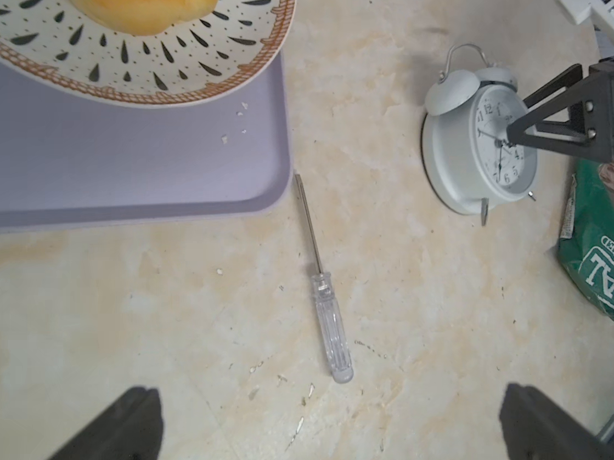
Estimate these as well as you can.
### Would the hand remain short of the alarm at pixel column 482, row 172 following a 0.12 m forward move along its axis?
Yes

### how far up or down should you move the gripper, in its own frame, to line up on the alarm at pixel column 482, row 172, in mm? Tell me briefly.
Move 47 mm down.

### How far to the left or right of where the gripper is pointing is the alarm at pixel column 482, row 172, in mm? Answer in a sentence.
The sideways correction needed to align the end effector with the alarm at pixel column 482, row 172 is 142 mm right.

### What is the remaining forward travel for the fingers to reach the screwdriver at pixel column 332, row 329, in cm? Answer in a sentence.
The along-axis distance from the fingertips to the screwdriver at pixel column 332, row 329 works out to 12.9 cm.

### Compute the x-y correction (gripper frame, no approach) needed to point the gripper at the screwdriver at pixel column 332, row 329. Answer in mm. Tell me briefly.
You'd move 10 mm right and 117 mm down.

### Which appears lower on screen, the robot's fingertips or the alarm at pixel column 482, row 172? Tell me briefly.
In the photo, the robot's fingertips appear lower than the alarm at pixel column 482, row 172.

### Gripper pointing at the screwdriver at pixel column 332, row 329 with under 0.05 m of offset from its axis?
No

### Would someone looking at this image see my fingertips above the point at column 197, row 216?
No.

